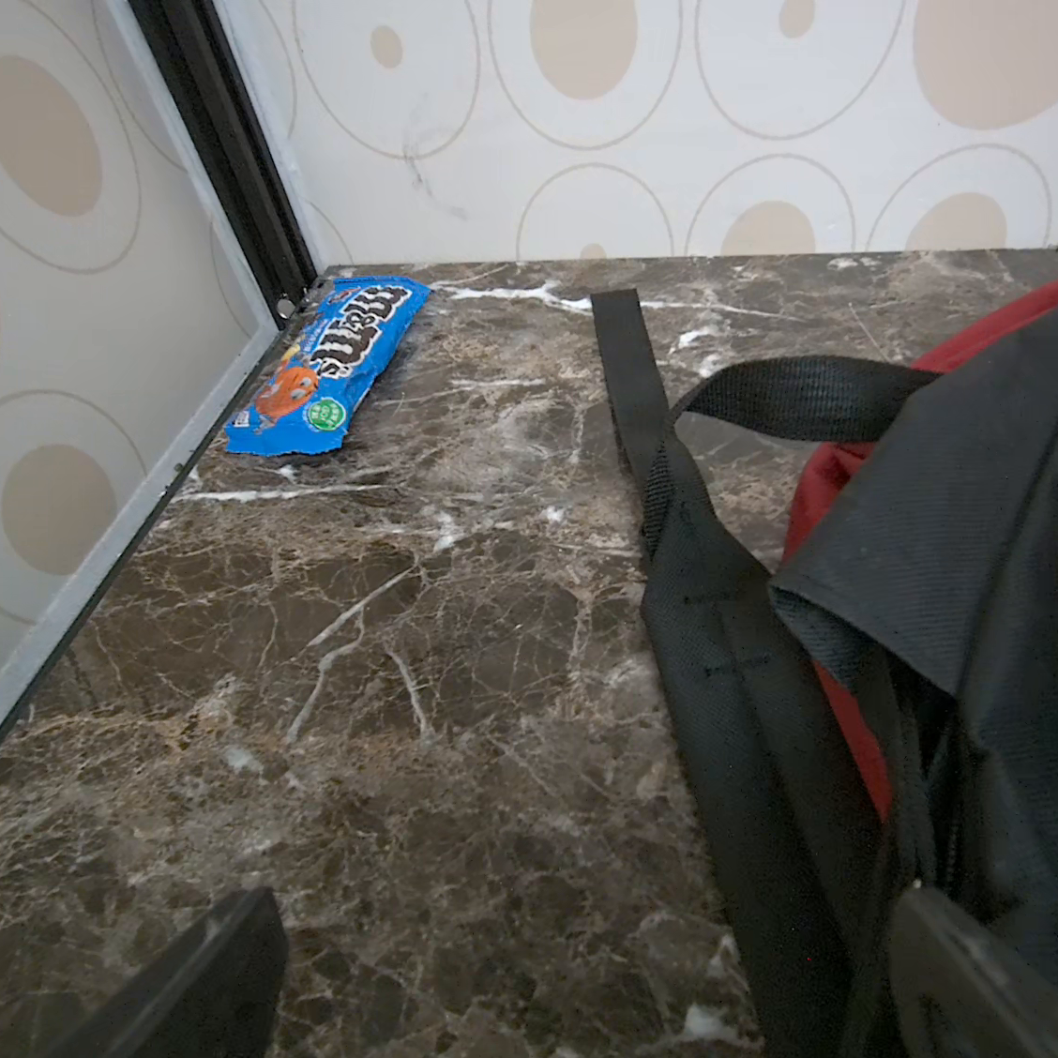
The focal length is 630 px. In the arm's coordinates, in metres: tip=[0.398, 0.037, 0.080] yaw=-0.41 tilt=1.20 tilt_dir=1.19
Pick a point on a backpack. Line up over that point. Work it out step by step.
Backpack: at (1010, 720)
Spot straight below the gripper: (607, 1006)
Error right in the picture ≈ 0.084 m
Error up in the picture ≈ 0.035 m
Picture right, in the arm's axes = (cos(yaw), sin(yaw)) = (cos(-0.41), sin(-0.41)) = (0.917, -0.399)
Picture up, in the arm's axes = (-sin(yaw), cos(yaw)) = (0.399, 0.917)
Move = error right × picture right + error up × picture up = 0.084 × (0.917, -0.399) + 0.035 × (0.399, 0.917) = (0.091, -0.001) m
Target = tip + move = (0.398, 0.037) + (0.091, -0.001) = (0.489, 0.036) m
Distance to move = √(0.091² + (-0.001)²) = 0.091 m
Already lined up (within 0.02 m)? 0.091 ≥ 0.02, so no
